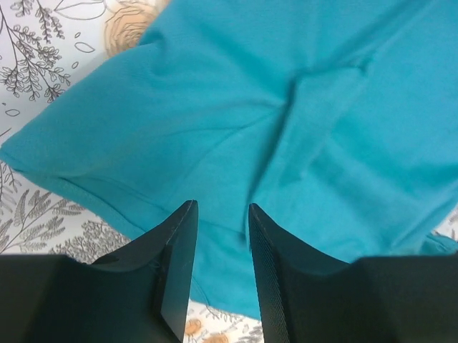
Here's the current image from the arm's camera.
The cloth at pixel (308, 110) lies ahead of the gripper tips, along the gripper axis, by 2.6 in.
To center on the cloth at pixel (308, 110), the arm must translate right.
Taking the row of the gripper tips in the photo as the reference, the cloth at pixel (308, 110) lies above it.
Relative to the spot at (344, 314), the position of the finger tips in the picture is higher.
